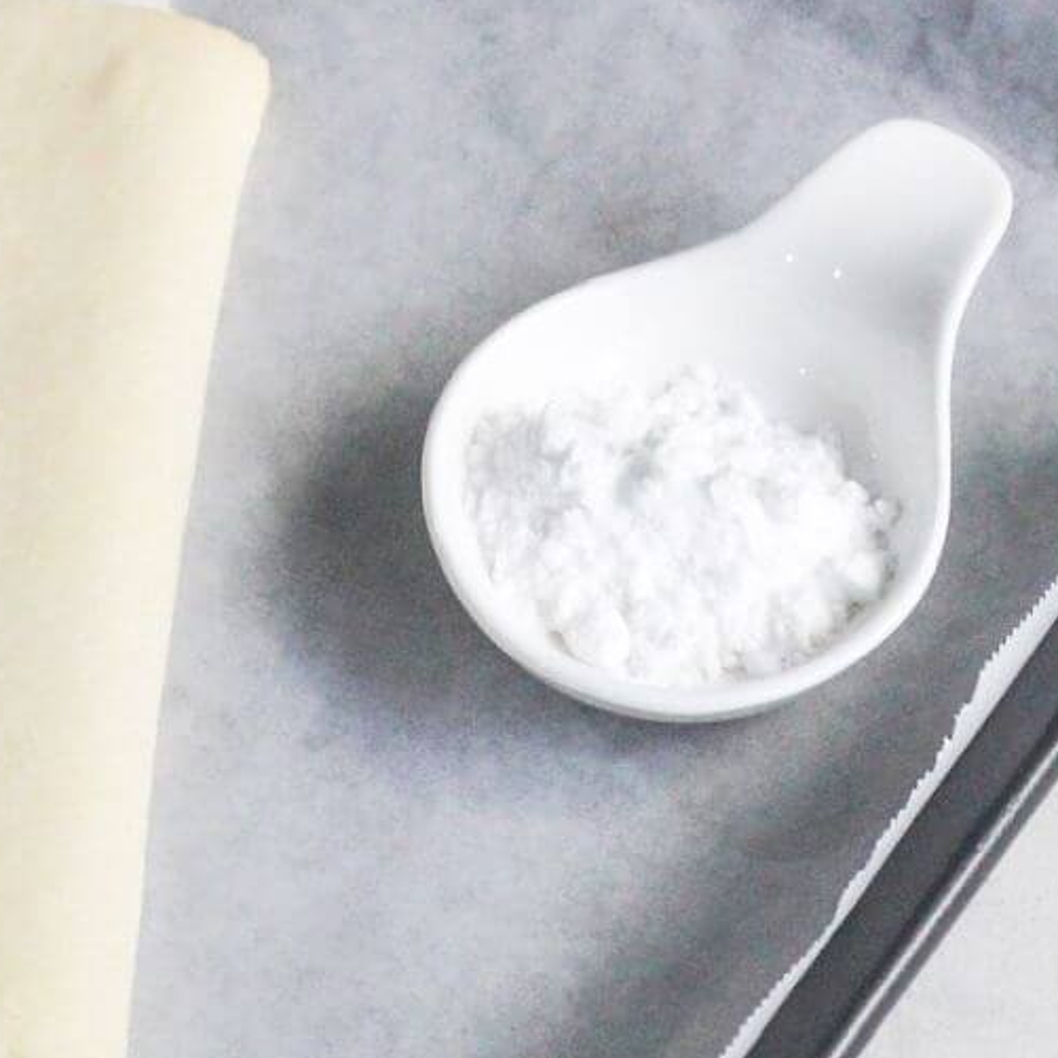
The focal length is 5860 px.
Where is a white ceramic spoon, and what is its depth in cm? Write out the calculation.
Position in the image: (795, 351)
Opposite edges: (476, 617), (1002, 176)
Size in the image = sqrt((1002 - 476)**2 + (617 - 176)**2) = 686 px
Physical size ~ 8.3 cm
Distance = focal length * physical size / size in the image = 5860 * 8.3 / 686 = 70.9 cm
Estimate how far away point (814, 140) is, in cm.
72.9
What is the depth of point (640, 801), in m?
0.682
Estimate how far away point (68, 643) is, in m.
0.675
